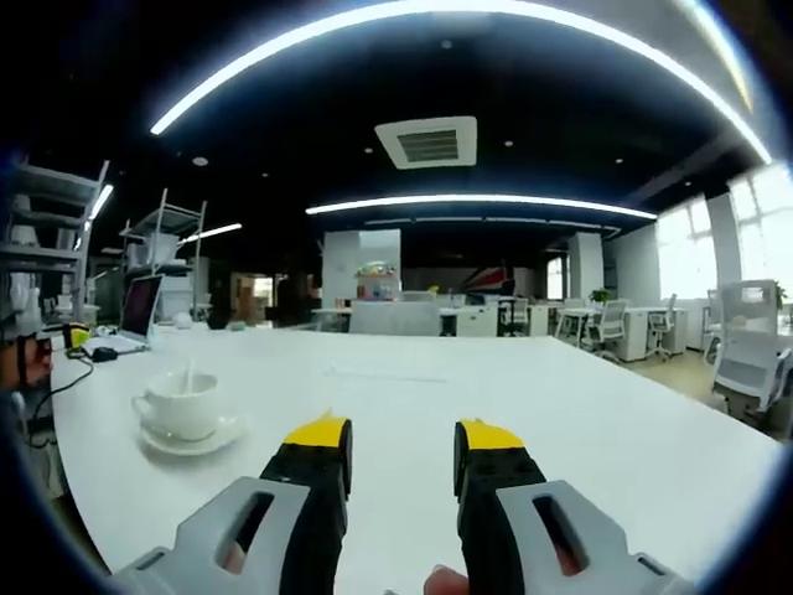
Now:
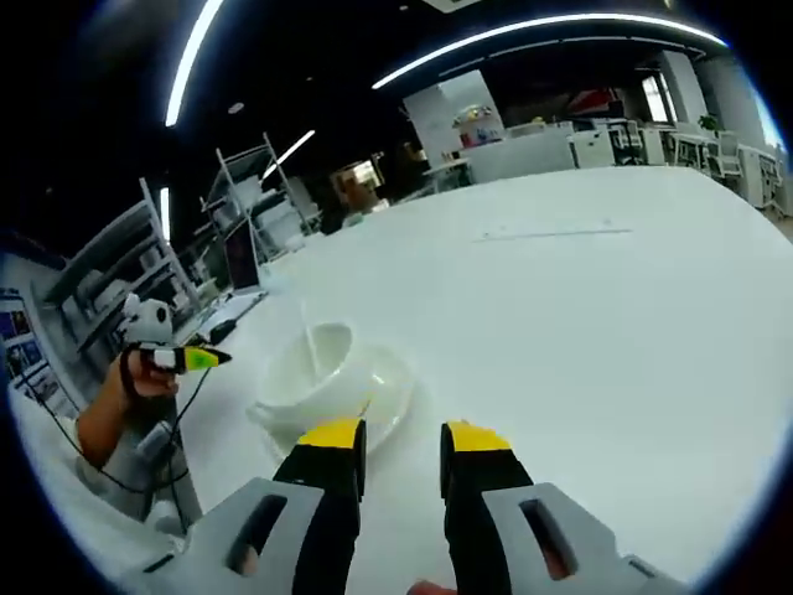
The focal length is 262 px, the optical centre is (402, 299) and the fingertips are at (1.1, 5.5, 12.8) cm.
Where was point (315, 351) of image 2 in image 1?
[191, 383]
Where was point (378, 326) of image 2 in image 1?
[236, 405]
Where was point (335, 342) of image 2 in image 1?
[205, 383]
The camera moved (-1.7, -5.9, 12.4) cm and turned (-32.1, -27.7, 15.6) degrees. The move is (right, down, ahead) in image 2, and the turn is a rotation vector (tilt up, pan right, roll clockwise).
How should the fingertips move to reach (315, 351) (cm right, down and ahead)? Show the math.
Same point in image 1: (191, 383)
Lens distortion: too large to triangulate
Depth by eye ~ 23.0 cm
Right of the camera ~ -8.1 cm
Down from the camera ~ 4.8 cm
Offset = (right, down, depth) - fingertips = (-8.1, 4.8, 23.0) - (1.1, 5.5, 12.8) = (-9.2, -0.7, 10.2) cm
Is that point where the fingertips would close? no
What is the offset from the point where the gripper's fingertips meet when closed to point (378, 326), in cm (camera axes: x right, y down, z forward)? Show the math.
Same point in image 1: (236, 405)
Lens distortion: too large to triangulate
Depth by eye ~ 33.7 cm
Right of the camera = (x - centre x) * depth / focal length = (378 - 402) * 33.7 / 262 = -3.1 cm
Down from the camera = (y - centre y) * depth / focal length = (326 - 299) * 33.7 / 262 = 3.5 cm
Offset = (right, down, depth) - fingertips = (-3.1, 3.5, 33.7) - (1.1, 5.5, 12.8) = (-4.2, -2.0, 20.9) cm
Is that point where the fingertips would close? no
